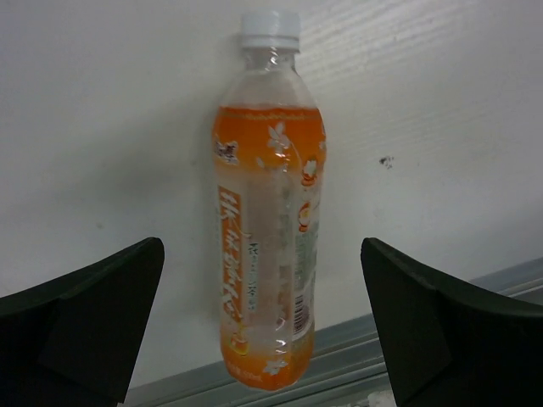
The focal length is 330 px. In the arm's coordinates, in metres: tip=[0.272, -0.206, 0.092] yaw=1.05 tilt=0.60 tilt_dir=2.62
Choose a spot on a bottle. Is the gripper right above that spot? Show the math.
Bottle: pixel (267, 246)
Going straight down, the gripper lands at: (263, 221)
Gap right in the picture ≈ 0.002 m
Gap up in the picture ≈ -0.016 m
Picture right, in the arm's axes = (cos(yaw), sin(yaw)) = (cos(1.05), sin(1.05)) = (0.498, 0.867)
Picture up, in the arm's axes = (-sin(yaw), cos(yaw)) = (-0.867, 0.498)
Move = gap right · picture right + gap up · picture up = 0.002 · (0.498, 0.867) + (-0.016) · (-0.867, 0.498) = (0.015, -0.006) m
New position = tip + move = (0.272, -0.206) + (0.015, -0.006) = (0.287, -0.212) m
Distance to move = √(0.015² + (-0.006)²) = 0.016 m
Lined up (within 0.02 m)? 0.016 < 0.02, so yes
